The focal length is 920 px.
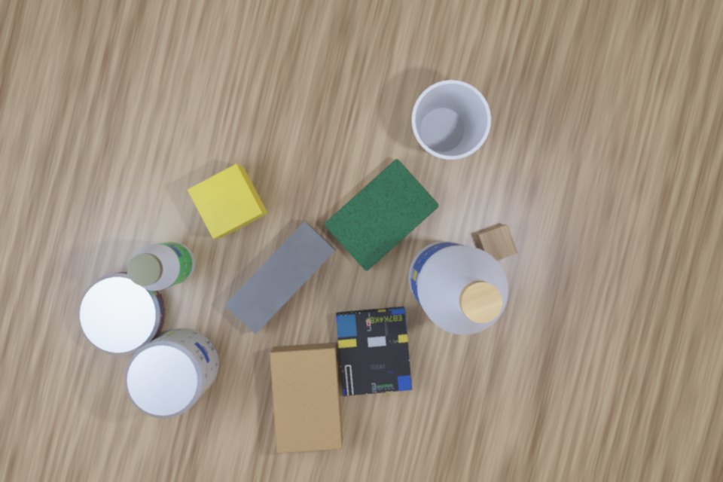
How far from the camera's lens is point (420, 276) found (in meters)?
0.80

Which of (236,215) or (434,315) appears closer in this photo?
(434,315)

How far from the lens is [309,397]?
3.043 feet

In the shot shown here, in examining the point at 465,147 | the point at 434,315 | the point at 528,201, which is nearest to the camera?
the point at 434,315

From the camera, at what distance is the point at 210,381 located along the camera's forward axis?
92.7 centimetres

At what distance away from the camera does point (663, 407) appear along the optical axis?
0.97 metres

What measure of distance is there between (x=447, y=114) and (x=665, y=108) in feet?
0.76

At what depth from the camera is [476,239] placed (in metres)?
0.97

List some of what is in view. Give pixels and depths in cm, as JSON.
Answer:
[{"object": "bottle", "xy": [161, 265], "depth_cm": 84.4}, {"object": "cup", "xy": [451, 120], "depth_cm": 96.4}]

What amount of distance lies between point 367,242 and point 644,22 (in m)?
0.37

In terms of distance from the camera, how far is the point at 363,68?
966mm

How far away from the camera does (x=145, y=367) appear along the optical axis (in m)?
0.86

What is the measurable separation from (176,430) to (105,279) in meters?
0.18

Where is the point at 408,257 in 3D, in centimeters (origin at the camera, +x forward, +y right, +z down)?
(97.1, 5.0, 1.8)

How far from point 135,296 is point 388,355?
0.27 metres

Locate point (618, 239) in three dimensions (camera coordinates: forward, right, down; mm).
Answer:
(971, 273, -2)

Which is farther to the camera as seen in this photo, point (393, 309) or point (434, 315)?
point (393, 309)

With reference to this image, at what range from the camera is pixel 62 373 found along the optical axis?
973 mm
